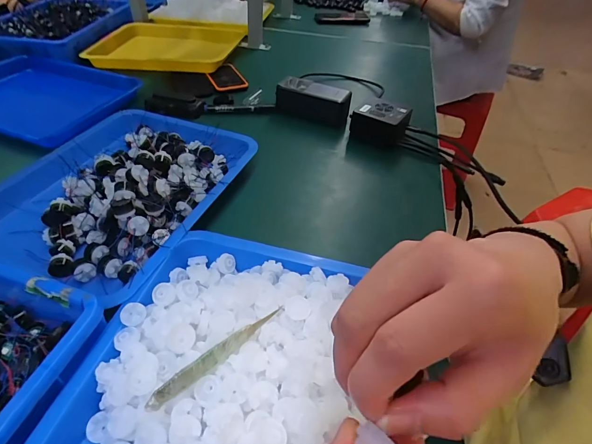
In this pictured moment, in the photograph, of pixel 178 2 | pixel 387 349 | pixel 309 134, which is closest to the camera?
pixel 387 349

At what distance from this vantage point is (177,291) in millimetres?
311

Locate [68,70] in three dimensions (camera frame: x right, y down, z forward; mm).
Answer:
(-456, -303, 667)

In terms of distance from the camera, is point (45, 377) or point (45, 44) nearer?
point (45, 377)

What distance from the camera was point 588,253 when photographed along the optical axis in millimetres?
272

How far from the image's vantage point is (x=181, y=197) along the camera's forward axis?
38.7cm

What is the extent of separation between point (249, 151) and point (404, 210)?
225mm

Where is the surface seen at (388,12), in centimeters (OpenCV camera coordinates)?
(33.7, -77.4, 131.2)

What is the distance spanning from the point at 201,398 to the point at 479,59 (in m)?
1.44

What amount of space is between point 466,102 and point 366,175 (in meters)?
1.15

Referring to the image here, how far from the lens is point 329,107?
585mm

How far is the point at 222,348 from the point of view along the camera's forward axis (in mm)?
257

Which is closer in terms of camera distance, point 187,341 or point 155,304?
point 187,341

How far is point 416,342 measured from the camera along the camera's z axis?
0.12 m

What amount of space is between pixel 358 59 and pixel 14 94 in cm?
78.6

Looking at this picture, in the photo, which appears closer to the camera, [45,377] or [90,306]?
[45,377]

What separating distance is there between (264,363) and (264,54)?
81.9 centimetres

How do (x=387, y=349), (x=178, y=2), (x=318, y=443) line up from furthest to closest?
(x=178, y=2), (x=318, y=443), (x=387, y=349)

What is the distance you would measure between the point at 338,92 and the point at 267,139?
5.87 inches

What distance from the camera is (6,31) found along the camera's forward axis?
709 mm

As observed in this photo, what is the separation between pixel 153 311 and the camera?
0.30 meters

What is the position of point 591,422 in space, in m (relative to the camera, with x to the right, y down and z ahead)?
(0.165, 0.112, 0.207)

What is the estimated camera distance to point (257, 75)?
91.5cm
